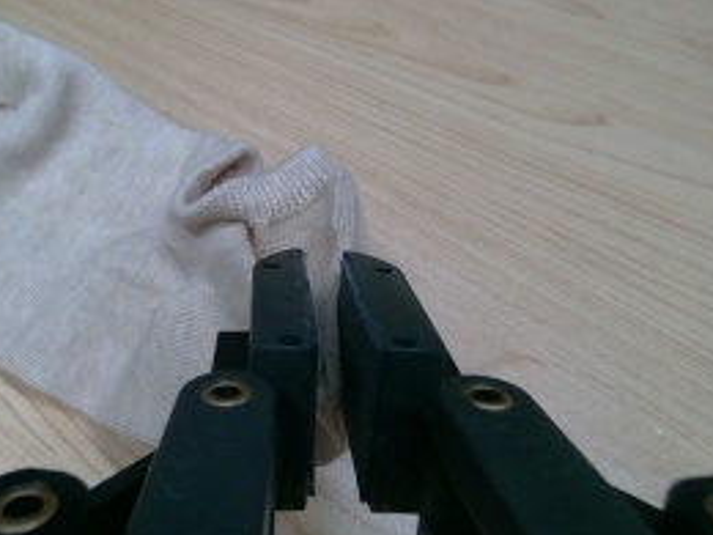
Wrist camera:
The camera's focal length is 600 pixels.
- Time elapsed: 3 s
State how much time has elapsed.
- 3 s
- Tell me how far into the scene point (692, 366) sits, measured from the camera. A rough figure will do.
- 152 millimeters.
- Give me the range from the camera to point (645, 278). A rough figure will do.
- 167 millimeters.
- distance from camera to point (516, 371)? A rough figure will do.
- 145 millimeters.
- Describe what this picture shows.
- A black two-fingered gripper is positioned around the edge of a piece of light beige knitted fabric lying on a pale wood-grain surface.
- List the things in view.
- Black gripper, beige knitted fabric, wood-grain surface
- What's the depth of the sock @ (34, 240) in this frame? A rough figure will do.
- 144 millimeters.
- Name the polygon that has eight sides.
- A polygon with eight sides is called an octagon.
